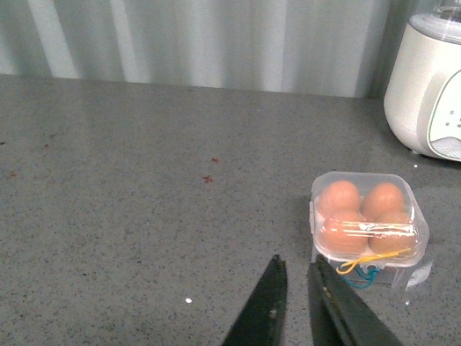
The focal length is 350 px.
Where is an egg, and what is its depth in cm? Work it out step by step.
Location: (384, 197)
Edge pixels: (360, 209), (401, 192)
Span in the image = √((401 − 360)² + (209 − 192)²) = 44 px
Real span ≈ 4.3 cm
Distance from the camera = focal length × real span ÷ span in the image = 350 × 4.3 ÷ 44 = 34.2 cm
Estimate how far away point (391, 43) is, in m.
0.672
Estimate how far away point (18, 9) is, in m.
0.661
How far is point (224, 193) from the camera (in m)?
0.432
